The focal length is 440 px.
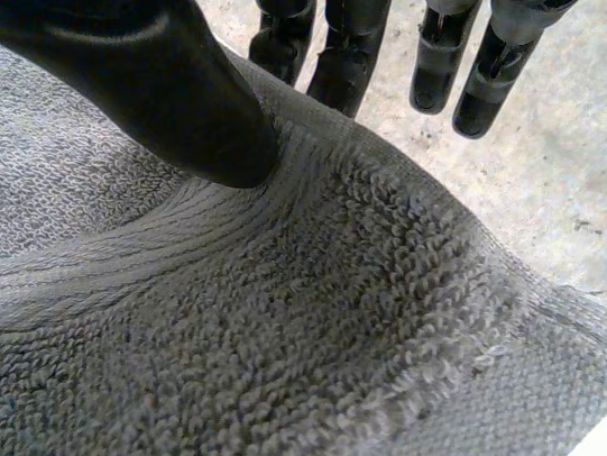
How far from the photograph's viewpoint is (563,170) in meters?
0.499

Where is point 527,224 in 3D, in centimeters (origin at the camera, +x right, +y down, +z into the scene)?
(26.7, -0.5, 52.7)

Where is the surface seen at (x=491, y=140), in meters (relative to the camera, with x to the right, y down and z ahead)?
(0.225, -0.104, 0.529)

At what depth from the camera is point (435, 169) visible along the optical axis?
566mm

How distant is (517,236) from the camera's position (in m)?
0.535

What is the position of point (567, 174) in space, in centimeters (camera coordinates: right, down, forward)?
(29.7, -6.0, 49.8)

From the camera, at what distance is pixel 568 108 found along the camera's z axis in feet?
1.595

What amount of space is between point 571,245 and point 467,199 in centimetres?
12.7

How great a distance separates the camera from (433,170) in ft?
1.864

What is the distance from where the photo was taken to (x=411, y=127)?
573 mm

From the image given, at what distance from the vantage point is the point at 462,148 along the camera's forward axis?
0.547 meters

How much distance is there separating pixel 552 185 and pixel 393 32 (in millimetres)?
269

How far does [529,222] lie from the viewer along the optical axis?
1.725ft

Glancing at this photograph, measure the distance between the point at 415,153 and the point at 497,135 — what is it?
0.099 metres

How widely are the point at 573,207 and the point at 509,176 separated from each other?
7.6cm

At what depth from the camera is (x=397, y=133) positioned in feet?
1.910
